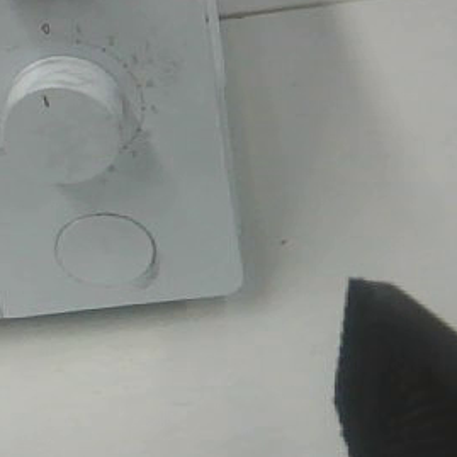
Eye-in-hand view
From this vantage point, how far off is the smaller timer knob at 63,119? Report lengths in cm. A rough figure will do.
The smaller timer knob at 63,119 lies at roughly 25 centimetres from the camera.
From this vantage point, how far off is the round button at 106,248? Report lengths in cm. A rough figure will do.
The round button at 106,248 lies at roughly 30 centimetres from the camera.
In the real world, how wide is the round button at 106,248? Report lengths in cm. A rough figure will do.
The real-world width of the round button at 106,248 is close to 4 centimetres.
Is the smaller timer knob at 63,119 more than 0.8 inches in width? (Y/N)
Y.
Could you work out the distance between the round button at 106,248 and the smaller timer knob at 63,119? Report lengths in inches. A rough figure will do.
The real-world distance between the round button at 106,248 and the smaller timer knob at 63,119 is approximately 3 inches.
